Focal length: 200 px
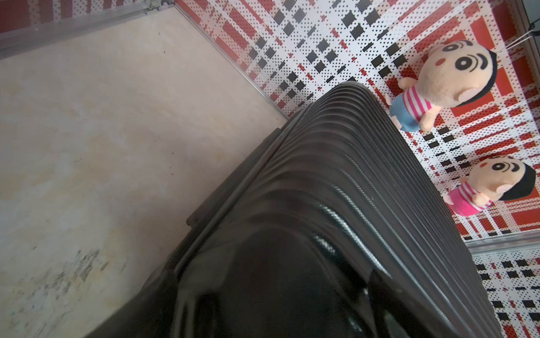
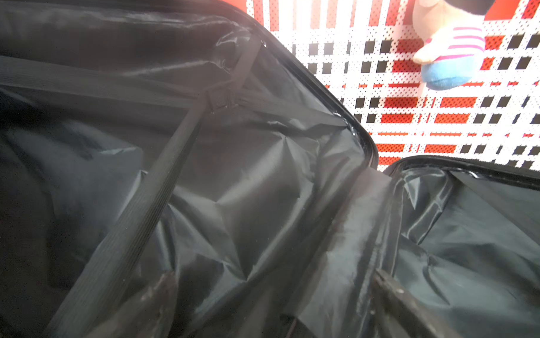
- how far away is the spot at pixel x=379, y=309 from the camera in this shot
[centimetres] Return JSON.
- {"answer_cm": 8.4}
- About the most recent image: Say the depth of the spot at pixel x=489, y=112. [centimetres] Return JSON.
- {"answer_cm": 41.3}
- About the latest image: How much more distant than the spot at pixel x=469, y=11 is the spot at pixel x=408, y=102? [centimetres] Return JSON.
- {"answer_cm": 16.4}
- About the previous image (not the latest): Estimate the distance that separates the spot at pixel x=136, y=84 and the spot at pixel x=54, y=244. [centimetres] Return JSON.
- {"answer_cm": 21.6}
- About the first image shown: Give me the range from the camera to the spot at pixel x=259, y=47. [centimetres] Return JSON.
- {"answer_cm": 49.0}
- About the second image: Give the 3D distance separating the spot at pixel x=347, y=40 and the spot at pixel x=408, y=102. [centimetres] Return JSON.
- {"answer_cm": 18.2}
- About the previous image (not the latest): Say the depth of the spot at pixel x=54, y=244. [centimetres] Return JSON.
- {"answer_cm": 18.2}
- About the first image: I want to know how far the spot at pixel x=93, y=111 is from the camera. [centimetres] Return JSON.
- {"answer_cm": 24.7}
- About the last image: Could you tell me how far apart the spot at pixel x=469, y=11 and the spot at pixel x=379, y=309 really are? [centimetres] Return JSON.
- {"answer_cm": 37.9}
